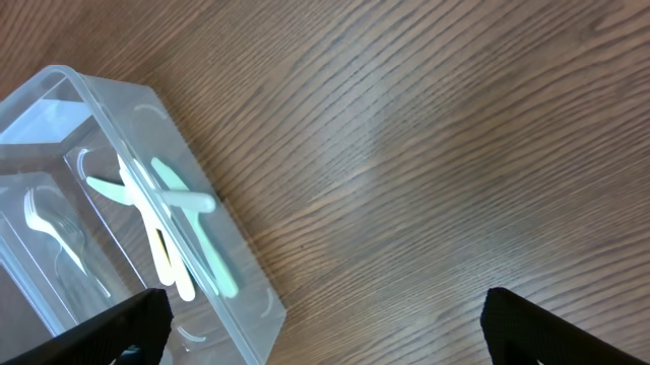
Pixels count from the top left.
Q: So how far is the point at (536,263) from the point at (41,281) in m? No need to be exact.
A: 0.48m
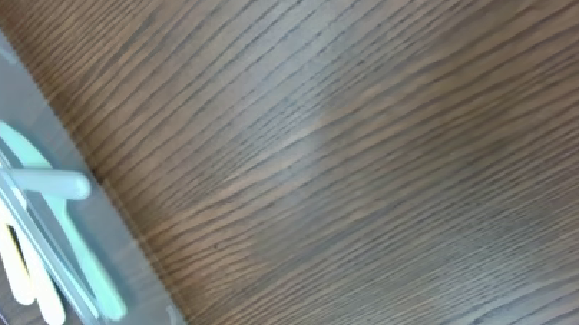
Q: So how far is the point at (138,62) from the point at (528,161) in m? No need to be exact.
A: 0.26m
